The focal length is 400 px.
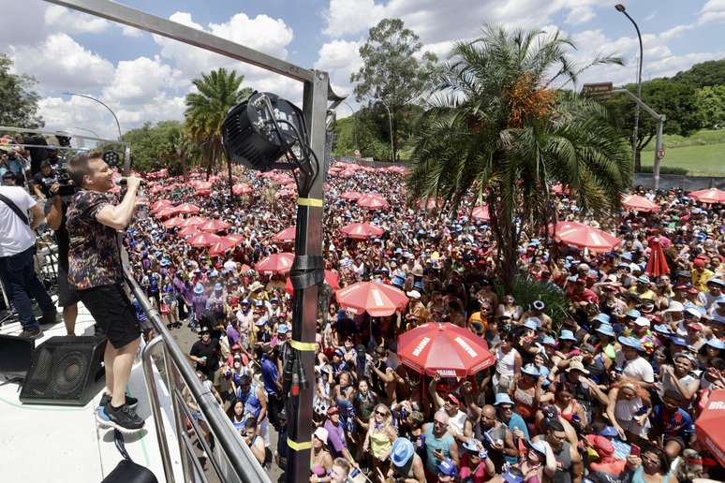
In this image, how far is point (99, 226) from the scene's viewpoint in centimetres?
243

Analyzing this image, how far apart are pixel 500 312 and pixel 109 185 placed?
6.92 meters

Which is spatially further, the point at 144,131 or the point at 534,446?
the point at 144,131

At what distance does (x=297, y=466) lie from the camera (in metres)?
2.27

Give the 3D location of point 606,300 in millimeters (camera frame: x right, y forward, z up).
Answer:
(4872, 8078, -1188)

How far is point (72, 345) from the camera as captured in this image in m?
2.97

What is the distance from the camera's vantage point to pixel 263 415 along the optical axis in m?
5.79

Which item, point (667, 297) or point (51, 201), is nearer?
point (51, 201)

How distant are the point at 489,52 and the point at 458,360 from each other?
6.70m

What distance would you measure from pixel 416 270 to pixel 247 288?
4545 mm

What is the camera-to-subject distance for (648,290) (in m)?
8.00

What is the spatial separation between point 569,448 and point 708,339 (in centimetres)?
328

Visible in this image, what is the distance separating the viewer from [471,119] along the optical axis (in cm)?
902

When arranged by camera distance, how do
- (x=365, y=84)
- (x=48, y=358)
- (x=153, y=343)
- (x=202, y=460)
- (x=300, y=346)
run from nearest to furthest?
(x=153, y=343) < (x=300, y=346) < (x=48, y=358) < (x=202, y=460) < (x=365, y=84)

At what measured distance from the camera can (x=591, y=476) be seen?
418 centimetres

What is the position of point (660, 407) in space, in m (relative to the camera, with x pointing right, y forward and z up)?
(3.74, 5.07, -2.09)

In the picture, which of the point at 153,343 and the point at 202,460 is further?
the point at 202,460

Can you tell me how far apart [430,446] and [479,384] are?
206cm

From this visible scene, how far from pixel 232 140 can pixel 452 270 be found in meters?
9.67

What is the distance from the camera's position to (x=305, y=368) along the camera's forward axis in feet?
7.15

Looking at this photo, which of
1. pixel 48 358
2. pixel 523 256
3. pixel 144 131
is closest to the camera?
pixel 48 358

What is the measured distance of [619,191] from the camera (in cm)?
833

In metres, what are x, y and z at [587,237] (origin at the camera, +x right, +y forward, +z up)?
(5.26, 9.45, 0.10)
